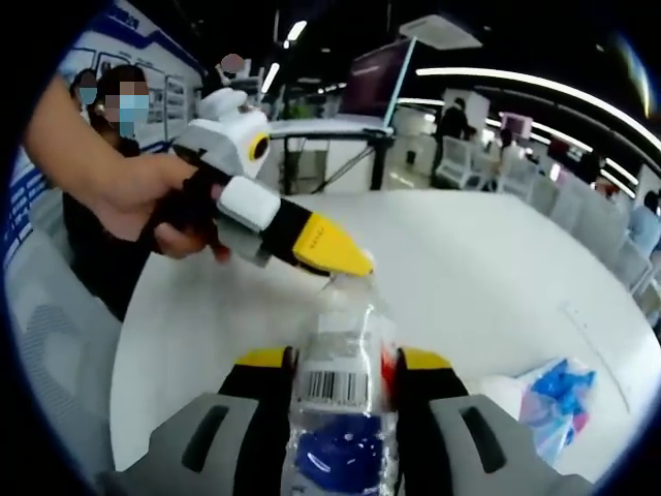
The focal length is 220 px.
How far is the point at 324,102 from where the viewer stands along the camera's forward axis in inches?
153.50

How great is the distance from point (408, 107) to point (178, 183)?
15.863ft

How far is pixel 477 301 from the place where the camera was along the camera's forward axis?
0.222 metres

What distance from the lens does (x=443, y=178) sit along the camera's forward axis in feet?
7.667

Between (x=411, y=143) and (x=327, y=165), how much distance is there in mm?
2919

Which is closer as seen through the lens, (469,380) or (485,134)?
(469,380)

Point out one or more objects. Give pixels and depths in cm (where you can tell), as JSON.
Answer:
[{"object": "counter", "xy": [454, 258], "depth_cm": 29.2}, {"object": "clear plastic bottle", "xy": [339, 377]}]

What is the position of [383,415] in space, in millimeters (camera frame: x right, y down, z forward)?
(17, 65, 68)

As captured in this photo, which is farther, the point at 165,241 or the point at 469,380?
the point at 469,380

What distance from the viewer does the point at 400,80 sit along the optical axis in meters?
0.329

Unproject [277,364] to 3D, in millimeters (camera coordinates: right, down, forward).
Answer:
(-28, 49, 84)

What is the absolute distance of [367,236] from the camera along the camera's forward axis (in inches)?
12.70

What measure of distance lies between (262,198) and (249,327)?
12.4 centimetres

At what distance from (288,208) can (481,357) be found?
210 millimetres

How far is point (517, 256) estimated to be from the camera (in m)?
0.315

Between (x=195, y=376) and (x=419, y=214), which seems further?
(x=419, y=214)

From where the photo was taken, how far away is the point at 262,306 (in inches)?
7.87

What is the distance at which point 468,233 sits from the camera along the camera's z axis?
0.367m
